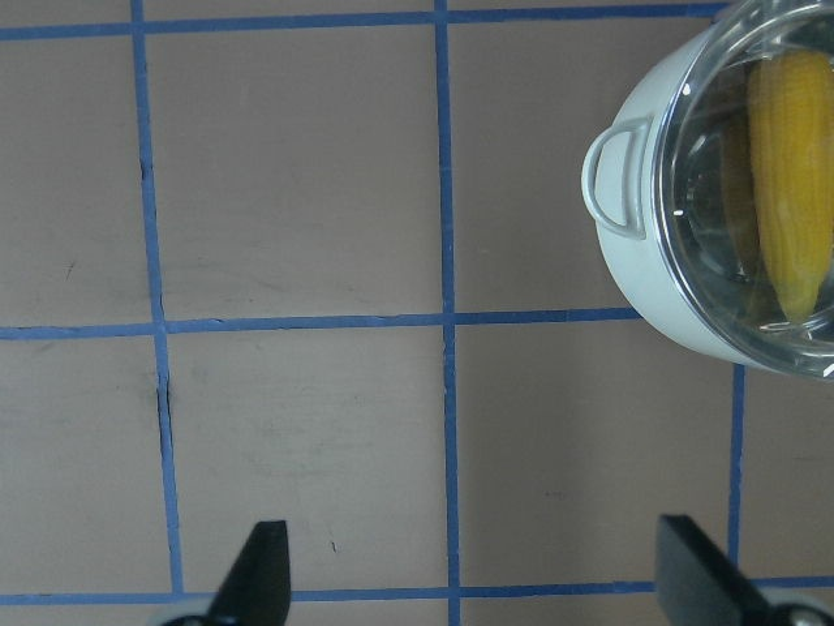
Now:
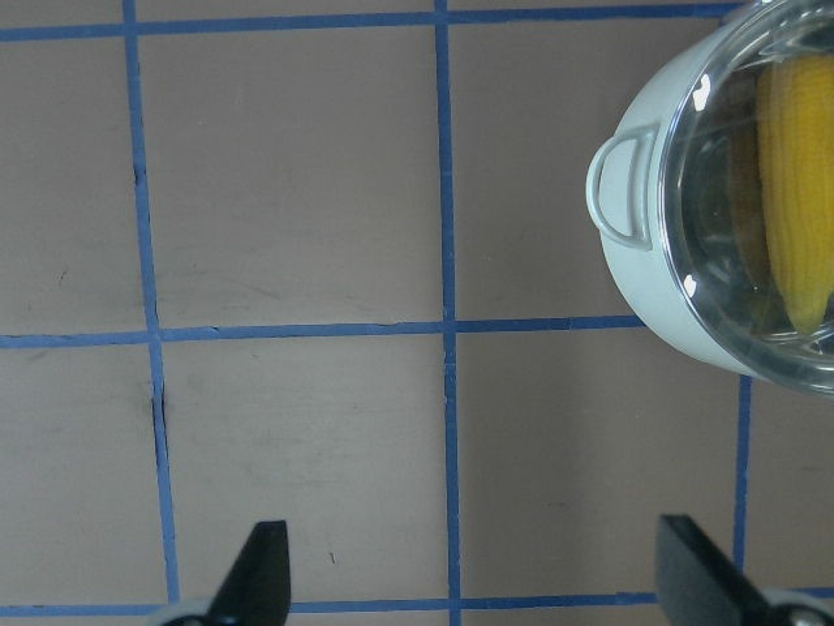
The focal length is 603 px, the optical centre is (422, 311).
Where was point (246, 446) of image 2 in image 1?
[250, 436]
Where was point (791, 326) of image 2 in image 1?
[783, 316]
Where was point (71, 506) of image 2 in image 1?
[76, 496]
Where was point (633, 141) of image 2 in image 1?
[628, 133]
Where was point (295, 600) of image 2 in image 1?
[296, 590]
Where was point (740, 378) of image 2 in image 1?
[734, 368]
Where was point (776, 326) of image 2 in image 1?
[768, 317]
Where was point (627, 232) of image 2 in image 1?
[622, 222]
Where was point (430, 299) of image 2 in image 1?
[430, 291]
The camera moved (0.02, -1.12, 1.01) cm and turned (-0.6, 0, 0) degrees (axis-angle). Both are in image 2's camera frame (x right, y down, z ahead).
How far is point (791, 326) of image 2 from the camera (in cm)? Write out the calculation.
In image 1: (783, 316)
Lens distortion: small
Corrected for the turn = (783, 316) rotated by (0.6, 0, 0) degrees = (783, 310)
Parallax in y = 310 - 326 = -16 px
Pixels from centre = 310 - 311 = -1 px
Depth = (focal length * move down - pixels from centre * move ahead) / parallax = (603 * (-1.12) - (-1) * 1.01) / (-16) = (-675.36 - (-1.01)) / (-16) = -674.35 / (-16) = 42.1 cm
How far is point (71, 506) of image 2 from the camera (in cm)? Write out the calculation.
In image 1: (76, 496)
Lens distortion: small
Corrected for the turn = (76, 496) rotated by (0.6, 0, 0) degrees = (77, 489)
Parallax in y = 489 - 506 = -17 px
Pixels from centre = 489 - 311 = 178 px
Depth = (focal length * move down - pixels from centre * move ahead) / parallax = (603 * (-1.12) - 178 * 1.01) / (-17) = (-675.36 - 179.78) / (-17) = -855.14 / (-17) = 50.3 cm
